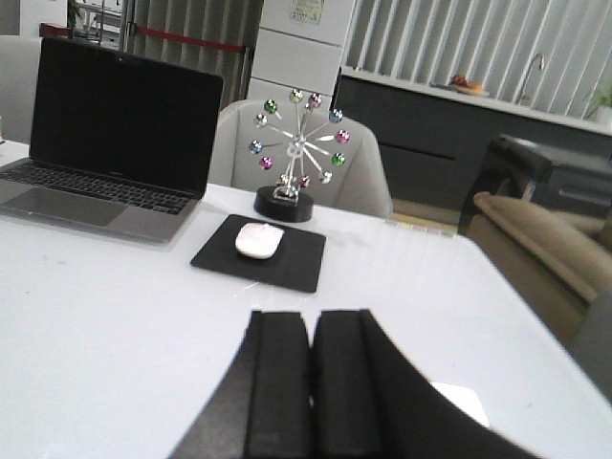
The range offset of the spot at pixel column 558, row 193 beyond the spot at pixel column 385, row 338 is 65.5in.
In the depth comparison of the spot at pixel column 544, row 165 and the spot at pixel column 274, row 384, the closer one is the spot at pixel column 274, row 384.
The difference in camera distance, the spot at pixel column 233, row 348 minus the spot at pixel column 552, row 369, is -3.3in.
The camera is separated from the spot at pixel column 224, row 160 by 40.4in.
